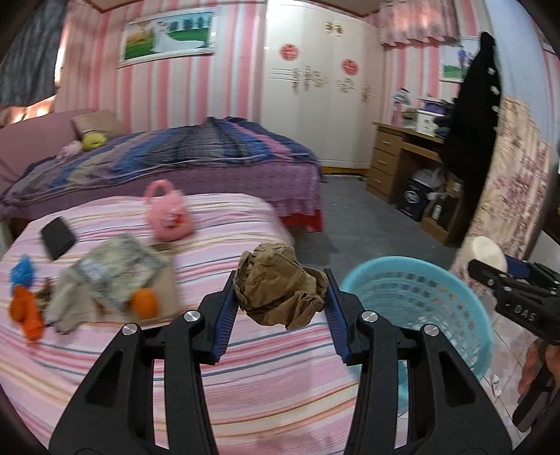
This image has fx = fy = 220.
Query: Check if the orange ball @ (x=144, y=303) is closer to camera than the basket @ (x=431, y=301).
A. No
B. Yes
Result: B.
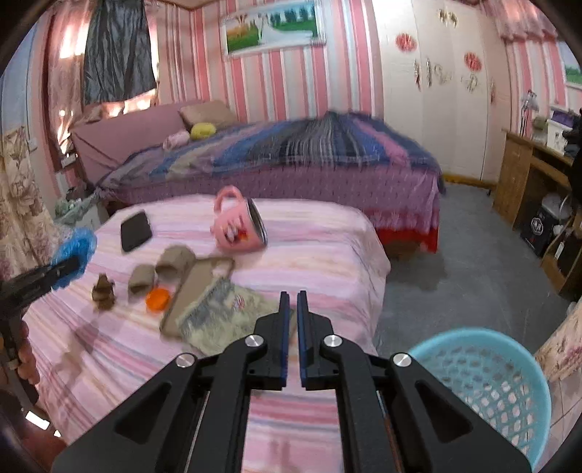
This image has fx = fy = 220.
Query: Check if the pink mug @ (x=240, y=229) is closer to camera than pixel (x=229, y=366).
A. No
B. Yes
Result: A.
